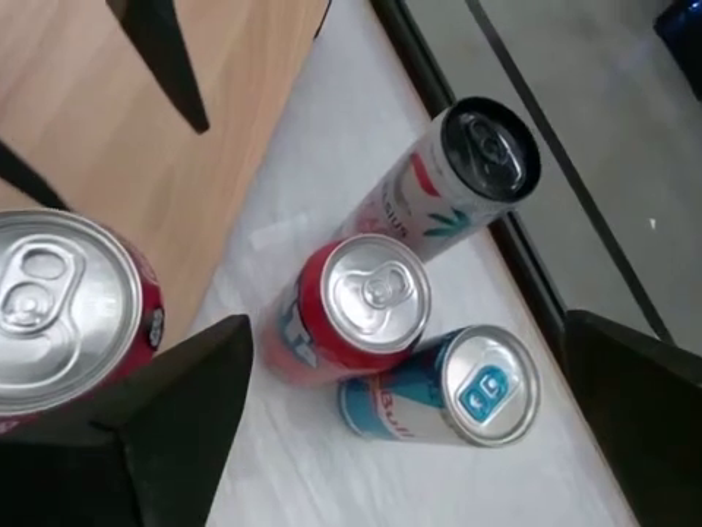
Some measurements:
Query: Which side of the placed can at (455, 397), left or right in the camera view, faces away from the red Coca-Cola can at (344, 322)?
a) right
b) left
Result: a
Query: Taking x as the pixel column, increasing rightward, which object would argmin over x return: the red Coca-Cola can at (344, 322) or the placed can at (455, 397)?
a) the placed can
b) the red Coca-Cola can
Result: b
